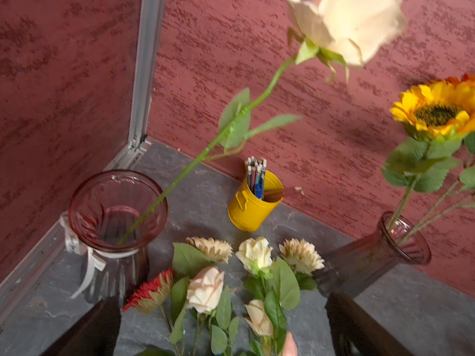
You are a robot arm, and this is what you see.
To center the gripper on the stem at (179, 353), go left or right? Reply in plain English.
My answer: left.
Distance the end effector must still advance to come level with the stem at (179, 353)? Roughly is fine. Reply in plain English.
About 14cm.
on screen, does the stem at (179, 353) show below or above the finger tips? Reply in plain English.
In the frame, the stem at (179, 353) is below the finger tips.
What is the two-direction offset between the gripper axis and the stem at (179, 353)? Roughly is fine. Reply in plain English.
The gripper should go 7cm left and 31cm down.
